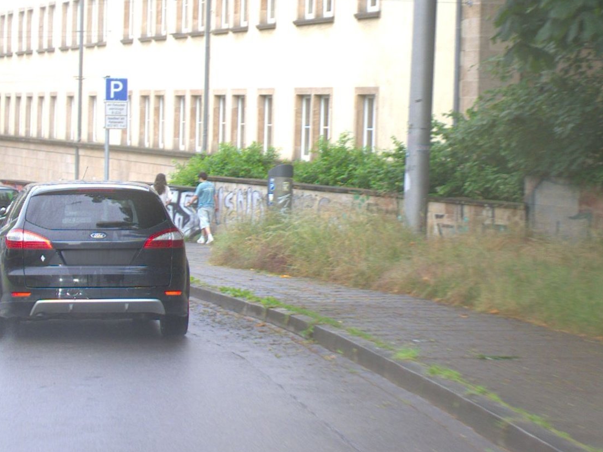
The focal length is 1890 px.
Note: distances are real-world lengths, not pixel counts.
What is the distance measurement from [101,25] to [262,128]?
802 inches

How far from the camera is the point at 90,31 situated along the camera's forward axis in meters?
76.4

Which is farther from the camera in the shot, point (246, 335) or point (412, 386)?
point (246, 335)

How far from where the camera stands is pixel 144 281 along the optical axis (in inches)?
651

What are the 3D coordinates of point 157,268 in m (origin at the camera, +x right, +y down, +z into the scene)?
(-1.25, 0.37, 16.44)

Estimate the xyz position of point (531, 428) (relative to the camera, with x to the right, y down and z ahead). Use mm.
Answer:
(1250, 1095, 10362)

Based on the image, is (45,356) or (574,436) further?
(45,356)

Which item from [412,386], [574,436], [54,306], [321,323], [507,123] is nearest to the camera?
[574,436]

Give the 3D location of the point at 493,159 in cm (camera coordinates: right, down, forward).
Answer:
(348, -119, 3441)

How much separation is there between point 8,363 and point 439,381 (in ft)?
13.6

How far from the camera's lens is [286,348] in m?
16.8

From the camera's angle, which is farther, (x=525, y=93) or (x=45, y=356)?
(x=525, y=93)

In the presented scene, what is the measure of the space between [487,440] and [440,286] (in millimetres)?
10687

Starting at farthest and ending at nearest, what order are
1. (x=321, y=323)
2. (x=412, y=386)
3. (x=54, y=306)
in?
(x=321, y=323) > (x=54, y=306) > (x=412, y=386)

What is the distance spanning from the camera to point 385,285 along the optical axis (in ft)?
77.5

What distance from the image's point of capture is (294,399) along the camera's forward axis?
12.9 m

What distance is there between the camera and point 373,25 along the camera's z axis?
157 ft

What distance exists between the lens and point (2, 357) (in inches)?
639

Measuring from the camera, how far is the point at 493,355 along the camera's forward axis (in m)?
14.5

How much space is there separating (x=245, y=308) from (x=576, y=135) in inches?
469

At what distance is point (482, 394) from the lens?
38.1 feet

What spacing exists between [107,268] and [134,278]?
0.27 m

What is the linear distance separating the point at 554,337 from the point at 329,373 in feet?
8.27
